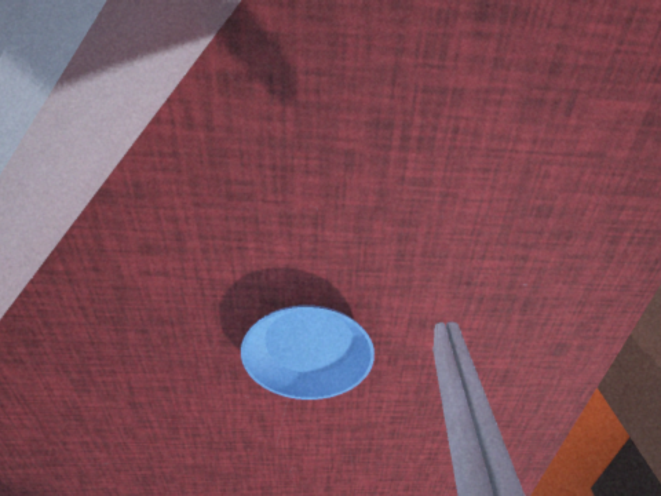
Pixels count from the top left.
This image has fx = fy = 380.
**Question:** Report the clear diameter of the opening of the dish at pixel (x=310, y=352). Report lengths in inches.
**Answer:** 2.3

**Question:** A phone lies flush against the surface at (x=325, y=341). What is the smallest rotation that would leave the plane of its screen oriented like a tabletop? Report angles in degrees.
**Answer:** 0

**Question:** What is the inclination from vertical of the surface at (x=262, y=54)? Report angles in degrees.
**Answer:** 90

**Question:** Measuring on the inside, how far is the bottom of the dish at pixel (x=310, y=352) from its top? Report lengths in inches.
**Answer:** 0.3

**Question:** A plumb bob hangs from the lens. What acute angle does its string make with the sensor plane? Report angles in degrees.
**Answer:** 58

